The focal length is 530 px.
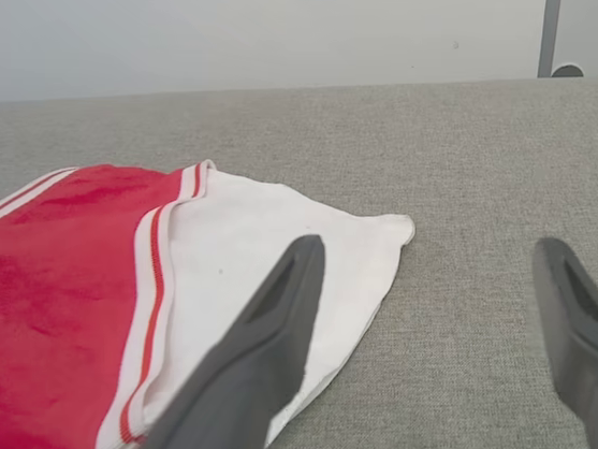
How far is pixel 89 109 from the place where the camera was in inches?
17.59

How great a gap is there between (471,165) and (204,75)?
41.8 centimetres

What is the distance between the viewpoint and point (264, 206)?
287 mm

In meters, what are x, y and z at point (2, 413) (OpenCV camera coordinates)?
(-0.098, 0.062, 0.211)

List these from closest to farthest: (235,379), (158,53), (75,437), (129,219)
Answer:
1. (235,379)
2. (75,437)
3. (129,219)
4. (158,53)

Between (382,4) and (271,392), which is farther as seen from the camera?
(382,4)

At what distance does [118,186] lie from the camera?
1.008ft

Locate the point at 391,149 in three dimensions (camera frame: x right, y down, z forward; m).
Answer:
(0.057, -0.046, 0.331)

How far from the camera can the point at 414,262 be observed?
0.844 feet

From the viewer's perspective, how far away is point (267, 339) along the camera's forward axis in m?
0.088

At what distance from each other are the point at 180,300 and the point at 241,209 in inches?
2.27

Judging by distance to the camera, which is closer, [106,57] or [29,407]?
[29,407]

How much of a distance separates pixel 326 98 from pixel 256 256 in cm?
18.6

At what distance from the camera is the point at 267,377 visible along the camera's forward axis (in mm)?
87

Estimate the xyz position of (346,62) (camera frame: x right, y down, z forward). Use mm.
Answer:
(52, -184, 601)

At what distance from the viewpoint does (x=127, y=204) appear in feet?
0.977

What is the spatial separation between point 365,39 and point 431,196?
1.136ft

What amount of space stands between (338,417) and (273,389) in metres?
0.133

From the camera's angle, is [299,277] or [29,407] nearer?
[299,277]

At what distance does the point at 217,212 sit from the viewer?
287 mm

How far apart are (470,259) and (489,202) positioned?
4.4 cm

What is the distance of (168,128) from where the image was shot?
0.395 metres

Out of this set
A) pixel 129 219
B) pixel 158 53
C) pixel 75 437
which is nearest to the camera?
pixel 75 437
